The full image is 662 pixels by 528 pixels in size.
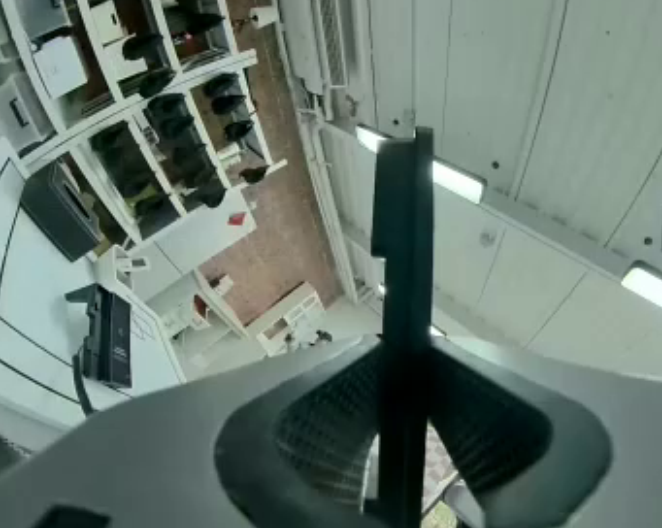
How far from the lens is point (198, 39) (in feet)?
7.053

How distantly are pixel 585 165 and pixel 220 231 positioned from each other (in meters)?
3.142

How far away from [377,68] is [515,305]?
9.277ft

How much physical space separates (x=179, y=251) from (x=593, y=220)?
3.473 metres

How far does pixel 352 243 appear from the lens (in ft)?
15.967

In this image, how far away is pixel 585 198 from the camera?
1.455 metres

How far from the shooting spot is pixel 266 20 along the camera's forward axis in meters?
1.879

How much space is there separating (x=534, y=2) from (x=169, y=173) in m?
3.043

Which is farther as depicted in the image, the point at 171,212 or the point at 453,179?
the point at 171,212

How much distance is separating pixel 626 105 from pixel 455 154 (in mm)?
1401

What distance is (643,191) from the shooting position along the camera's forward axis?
3.554ft

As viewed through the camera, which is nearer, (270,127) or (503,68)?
(503,68)

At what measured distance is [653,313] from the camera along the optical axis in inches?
56.85

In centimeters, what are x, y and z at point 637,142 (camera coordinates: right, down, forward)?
(167.8, -58.3, 96.0)

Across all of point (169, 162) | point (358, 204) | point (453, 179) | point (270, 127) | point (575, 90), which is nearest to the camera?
point (575, 90)

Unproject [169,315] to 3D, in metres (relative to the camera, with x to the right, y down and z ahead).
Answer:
(-1.757, 0.606, 3.229)

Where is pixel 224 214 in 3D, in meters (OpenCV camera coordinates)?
(-1.037, -0.444, 2.828)

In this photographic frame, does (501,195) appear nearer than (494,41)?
No

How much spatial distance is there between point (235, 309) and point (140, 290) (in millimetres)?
2025

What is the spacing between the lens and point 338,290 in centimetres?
627.6

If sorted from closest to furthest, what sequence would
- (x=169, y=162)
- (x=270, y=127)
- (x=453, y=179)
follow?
(x=453, y=179)
(x=169, y=162)
(x=270, y=127)

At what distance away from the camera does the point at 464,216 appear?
257.8 cm

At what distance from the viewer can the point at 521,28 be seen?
109.0 cm
